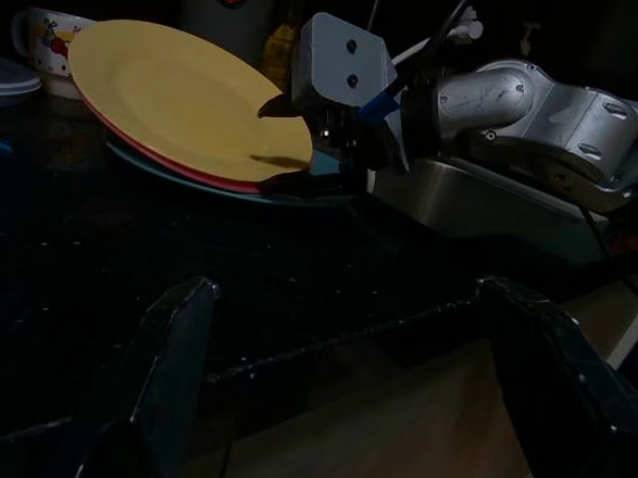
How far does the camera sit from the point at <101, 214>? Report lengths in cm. 25.8
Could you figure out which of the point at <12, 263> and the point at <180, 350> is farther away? point at <12, 263>
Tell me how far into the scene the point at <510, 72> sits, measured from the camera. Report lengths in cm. 26.9
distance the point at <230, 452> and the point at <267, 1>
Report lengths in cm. 54.7
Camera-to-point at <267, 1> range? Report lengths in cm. 57.7
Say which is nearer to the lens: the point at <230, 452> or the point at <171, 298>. point at <171, 298>
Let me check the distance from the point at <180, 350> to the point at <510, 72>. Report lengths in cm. 26.6
